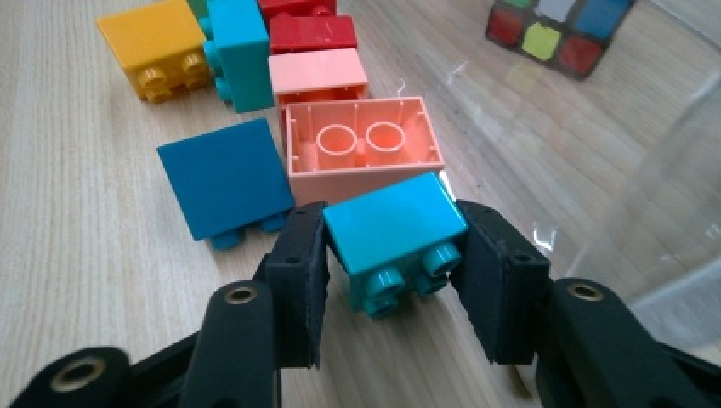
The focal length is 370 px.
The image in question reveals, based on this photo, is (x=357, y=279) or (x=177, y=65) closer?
(x=357, y=279)

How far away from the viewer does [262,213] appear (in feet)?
0.37

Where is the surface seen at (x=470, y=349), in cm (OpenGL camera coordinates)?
(3.2, -4.3, -10.8)

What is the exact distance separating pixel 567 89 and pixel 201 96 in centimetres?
16.8

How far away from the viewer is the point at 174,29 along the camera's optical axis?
134 mm

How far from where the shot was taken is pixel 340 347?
0.350ft

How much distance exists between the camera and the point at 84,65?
0.17 meters

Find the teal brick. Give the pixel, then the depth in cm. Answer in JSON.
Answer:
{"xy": [393, 225], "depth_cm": 8.1}

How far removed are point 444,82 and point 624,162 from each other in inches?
3.26

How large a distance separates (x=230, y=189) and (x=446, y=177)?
0.08m

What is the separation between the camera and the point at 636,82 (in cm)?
17.9

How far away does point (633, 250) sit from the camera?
0.13m

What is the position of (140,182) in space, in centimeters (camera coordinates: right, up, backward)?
(-8.0, 0.8, -13.4)

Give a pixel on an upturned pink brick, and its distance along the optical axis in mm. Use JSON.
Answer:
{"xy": [363, 150], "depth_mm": 122}

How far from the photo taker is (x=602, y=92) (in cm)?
17.4

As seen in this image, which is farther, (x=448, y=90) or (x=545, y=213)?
(x=448, y=90)

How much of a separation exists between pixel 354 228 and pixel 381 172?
1.45 inches

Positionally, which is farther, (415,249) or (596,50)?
(596,50)

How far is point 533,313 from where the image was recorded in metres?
0.07
